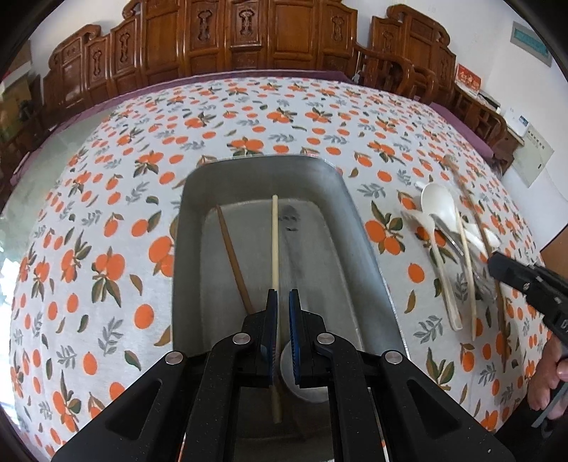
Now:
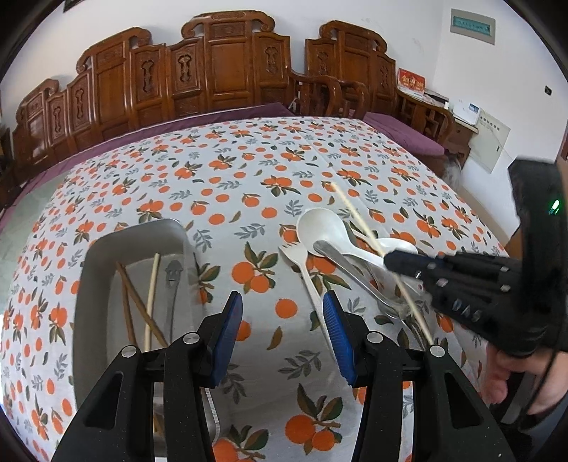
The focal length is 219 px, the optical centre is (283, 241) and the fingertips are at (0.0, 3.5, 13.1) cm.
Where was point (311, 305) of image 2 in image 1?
[434, 273]
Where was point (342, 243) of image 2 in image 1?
[451, 221]
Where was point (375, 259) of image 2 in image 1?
[476, 241]
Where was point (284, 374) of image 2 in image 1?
[418, 337]
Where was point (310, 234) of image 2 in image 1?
[428, 205]
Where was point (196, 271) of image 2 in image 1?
[325, 222]
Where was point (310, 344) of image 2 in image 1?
[435, 309]
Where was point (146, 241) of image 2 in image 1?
[262, 177]
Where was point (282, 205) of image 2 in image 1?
[393, 171]
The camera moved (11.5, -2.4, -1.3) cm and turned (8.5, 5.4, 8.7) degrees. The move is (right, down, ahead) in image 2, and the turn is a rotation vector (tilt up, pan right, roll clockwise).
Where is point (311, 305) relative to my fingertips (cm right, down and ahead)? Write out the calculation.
In image 1: (434, 273)
Lens distortion: too large to triangulate
Depth by eye ≈ 20.6 cm
Right of the camera ≈ 2.7 cm
Down from the camera ≈ 6.3 cm
Offset = (right, down, depth) - fingertips = (2.7, 6.3, 20.6) - (0.0, 3.5, 13.1) = (2.7, 2.8, 7.5) cm
Would the fingertips close on that exact spot? no
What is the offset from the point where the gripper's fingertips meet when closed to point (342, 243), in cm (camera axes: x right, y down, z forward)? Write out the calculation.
In image 1: (451, 221)
Lens distortion: too large to triangulate
Depth by eye ≈ 24.7 cm
Right of the camera = (x - centre x) · depth / focal length = (342 - 283) · 24.7 / 219 = 6.7 cm
Down from the camera = (y - centre y) · depth / focal length = (243 - 241) · 24.7 / 219 = 0.2 cm
Offset = (right, down, depth) - fingertips = (6.7, 0.2, 24.7) - (0.0, 3.5, 13.1) = (6.7, -3.3, 11.6) cm
Would the fingertips close on that exact spot? no
